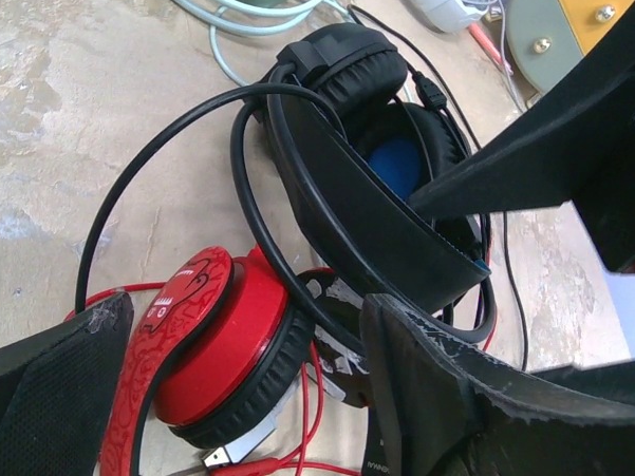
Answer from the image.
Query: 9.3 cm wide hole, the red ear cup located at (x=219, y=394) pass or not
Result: yes
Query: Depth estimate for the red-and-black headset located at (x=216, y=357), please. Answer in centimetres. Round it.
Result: 17
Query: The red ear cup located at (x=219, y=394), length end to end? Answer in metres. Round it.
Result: 0.07
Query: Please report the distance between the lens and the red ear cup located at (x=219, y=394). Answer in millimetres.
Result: 172
